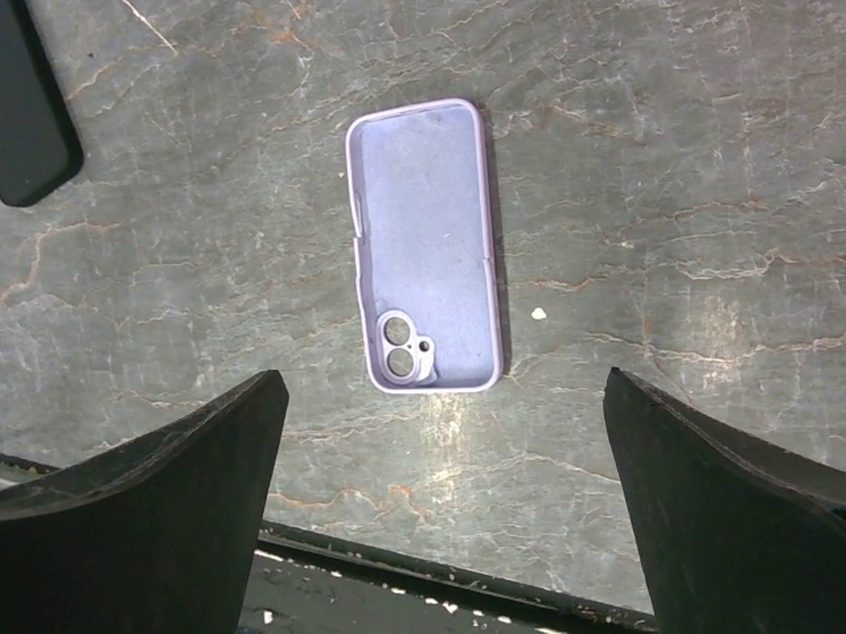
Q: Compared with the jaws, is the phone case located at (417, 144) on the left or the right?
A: Left, no doubt.
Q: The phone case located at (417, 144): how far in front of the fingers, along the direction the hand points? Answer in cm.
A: 18.5 cm forward.
